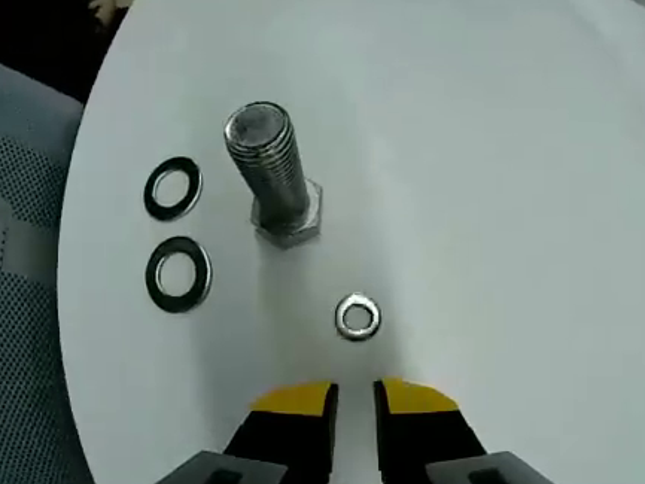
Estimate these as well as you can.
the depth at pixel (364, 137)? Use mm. Approx. 157 millimeters
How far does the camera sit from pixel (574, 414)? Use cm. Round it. Approx. 11 centimeters
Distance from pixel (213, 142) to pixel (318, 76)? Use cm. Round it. Approx. 7 centimeters
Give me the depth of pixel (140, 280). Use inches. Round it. Approx. 6 inches
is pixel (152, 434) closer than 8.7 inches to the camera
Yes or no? Yes
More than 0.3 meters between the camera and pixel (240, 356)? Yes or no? No
